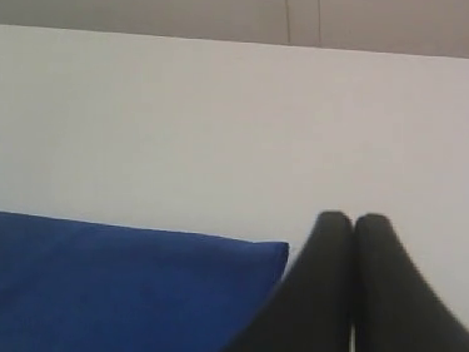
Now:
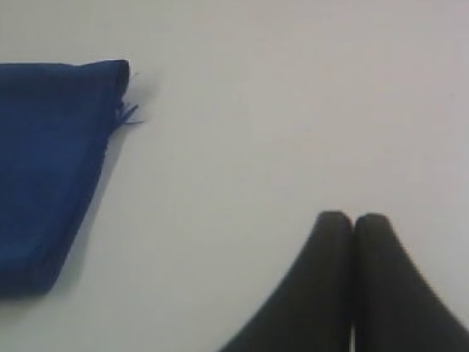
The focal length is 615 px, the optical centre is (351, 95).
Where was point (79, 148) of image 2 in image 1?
hidden
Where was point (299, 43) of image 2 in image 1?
[444, 219]
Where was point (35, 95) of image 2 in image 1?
[214, 266]
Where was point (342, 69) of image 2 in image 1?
out of view
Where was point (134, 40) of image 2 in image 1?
[294, 198]
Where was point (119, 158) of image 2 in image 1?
hidden
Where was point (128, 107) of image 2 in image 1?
hidden
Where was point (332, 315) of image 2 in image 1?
on the gripper
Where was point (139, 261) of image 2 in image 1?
out of view
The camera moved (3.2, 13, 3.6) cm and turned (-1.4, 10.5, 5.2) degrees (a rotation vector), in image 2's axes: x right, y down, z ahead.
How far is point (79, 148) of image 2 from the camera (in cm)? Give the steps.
In image 1: hidden, so can't triangulate
Depth ≈ 37.3 cm
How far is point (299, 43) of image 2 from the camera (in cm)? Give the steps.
In image 1: (444, 219)
Lens distortion: small
With the camera's turn undone = (444, 219) rotated by (1.4, -10.5, -5.2) degrees = (341, 198)
Shift in y = 198 - 43 = 155 px
Pixels from centre = 198 - 95 = 103 px
Depth = (focal length · move down - pixels from centre · move ahead) / shift = (615 · 13 - 103 · 3.6) / 155 = (7995 - 370.8) / 155 = 7624.2 / 155 = 49.2 cm
